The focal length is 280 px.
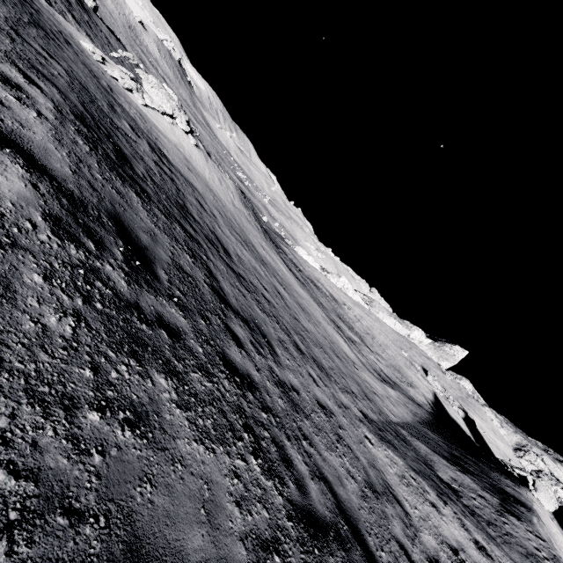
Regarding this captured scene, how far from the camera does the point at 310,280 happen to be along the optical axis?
2761cm

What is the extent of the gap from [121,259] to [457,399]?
42.8 metres

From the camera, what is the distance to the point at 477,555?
8656 mm

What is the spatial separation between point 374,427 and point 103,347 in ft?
35.0

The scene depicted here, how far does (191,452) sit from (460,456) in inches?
766

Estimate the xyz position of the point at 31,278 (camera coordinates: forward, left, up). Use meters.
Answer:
(2.26, 2.01, 0.02)

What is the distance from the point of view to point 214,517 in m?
2.36

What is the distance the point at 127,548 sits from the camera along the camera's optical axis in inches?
65.9

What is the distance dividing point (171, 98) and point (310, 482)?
2143 cm

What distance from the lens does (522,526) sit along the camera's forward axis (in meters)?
12.4

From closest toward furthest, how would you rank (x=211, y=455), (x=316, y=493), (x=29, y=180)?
(x=211, y=455), (x=29, y=180), (x=316, y=493)

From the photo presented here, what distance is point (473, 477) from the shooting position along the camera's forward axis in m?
14.2

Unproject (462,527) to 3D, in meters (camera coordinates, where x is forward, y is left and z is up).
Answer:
(9.26, -5.95, -8.09)

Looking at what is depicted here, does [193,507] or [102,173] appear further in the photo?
[102,173]

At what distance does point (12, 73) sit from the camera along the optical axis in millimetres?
4512

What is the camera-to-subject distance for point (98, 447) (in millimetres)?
1888

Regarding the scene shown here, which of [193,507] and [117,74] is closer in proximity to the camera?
[193,507]

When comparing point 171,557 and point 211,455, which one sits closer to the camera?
point 171,557

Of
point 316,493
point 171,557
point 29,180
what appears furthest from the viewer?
point 316,493

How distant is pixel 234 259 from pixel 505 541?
589 inches

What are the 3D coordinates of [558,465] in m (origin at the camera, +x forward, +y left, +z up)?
(35.31, -34.71, -23.12)

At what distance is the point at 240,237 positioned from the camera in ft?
46.2

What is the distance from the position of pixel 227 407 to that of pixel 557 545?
23.0 metres
